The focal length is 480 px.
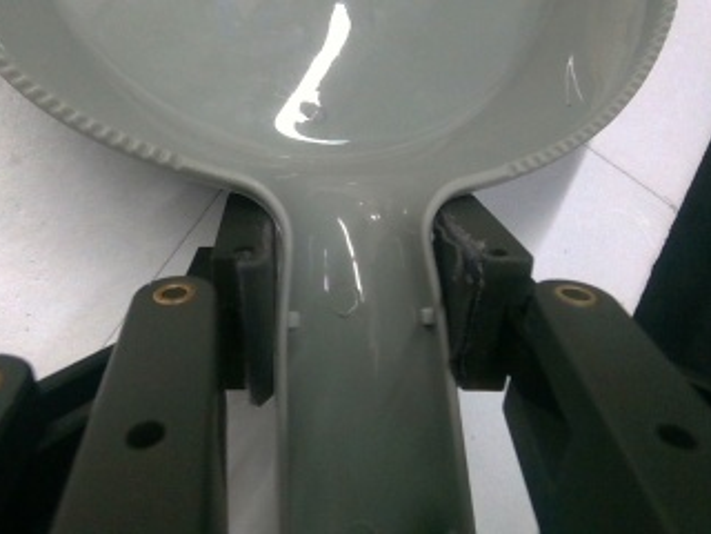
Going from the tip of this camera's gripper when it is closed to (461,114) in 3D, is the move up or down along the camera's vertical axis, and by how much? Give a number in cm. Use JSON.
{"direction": "up", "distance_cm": 3.2}

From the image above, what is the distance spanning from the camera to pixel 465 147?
108 millimetres

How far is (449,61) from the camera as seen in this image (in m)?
0.121

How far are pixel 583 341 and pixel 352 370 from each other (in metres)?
0.036

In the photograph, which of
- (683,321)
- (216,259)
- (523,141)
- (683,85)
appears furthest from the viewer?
(683,85)

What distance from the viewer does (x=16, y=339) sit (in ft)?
0.316

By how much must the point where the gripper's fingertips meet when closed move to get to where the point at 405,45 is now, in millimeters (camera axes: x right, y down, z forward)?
(16, -50, 12)

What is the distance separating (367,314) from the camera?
8.6 cm

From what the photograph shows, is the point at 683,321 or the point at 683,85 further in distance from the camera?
the point at 683,85

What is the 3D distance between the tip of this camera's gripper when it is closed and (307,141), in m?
0.025

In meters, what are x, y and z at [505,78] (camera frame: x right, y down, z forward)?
(0.037, -0.046, 0.122)

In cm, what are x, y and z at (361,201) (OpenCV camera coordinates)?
(0.1, -1.3, 9.5)

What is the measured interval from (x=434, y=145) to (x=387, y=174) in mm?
16

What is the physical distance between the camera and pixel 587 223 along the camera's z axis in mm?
136

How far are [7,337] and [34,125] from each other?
1.94 inches

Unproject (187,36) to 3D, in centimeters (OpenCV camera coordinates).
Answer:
(-3.9, -5.3, 10.9)

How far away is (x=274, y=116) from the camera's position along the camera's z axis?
0.110 m

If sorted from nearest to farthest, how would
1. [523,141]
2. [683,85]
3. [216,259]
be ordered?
[216,259]
[523,141]
[683,85]

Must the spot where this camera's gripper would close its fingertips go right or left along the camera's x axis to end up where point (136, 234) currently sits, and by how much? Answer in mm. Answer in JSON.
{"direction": "left", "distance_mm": 46}

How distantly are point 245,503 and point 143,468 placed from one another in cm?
6.5

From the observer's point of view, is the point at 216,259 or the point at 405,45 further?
the point at 405,45

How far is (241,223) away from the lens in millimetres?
83

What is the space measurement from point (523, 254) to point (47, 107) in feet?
0.267

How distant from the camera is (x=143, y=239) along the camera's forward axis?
107 millimetres

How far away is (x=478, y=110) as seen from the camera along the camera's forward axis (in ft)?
0.388

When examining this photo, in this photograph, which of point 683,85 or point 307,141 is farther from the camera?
point 683,85

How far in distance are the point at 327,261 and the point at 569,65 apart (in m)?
0.076
